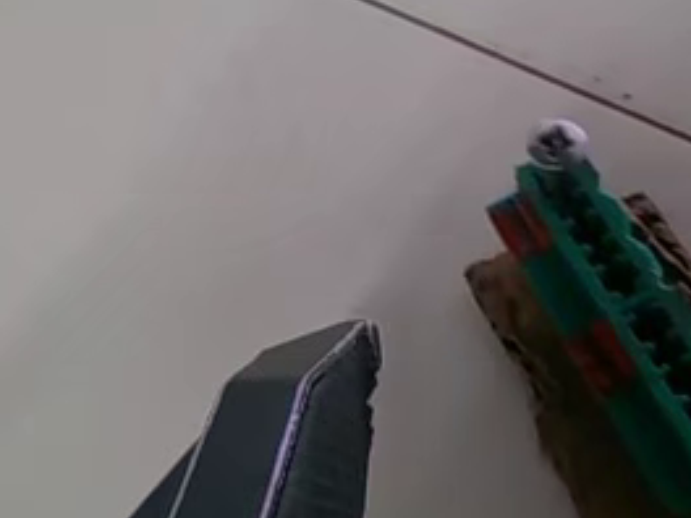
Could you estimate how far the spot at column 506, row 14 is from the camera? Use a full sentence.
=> Measured from the camera, the spot at column 506, row 14 is 15.1 centimeters away.
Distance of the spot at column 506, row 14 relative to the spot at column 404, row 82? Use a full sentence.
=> In the real scene, the spot at column 404, row 82 and the spot at column 506, row 14 are separated by 1.8 centimeters, point to point.
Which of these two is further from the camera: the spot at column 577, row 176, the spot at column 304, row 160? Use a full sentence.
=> Of the two, the spot at column 577, row 176 and the spot at column 304, row 160, the farther is the spot at column 304, row 160.
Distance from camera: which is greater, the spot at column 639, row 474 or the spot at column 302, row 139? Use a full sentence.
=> Seen from the camera, of the spot at column 639, row 474 and the spot at column 302, row 139 the further one is the spot at column 302, row 139.
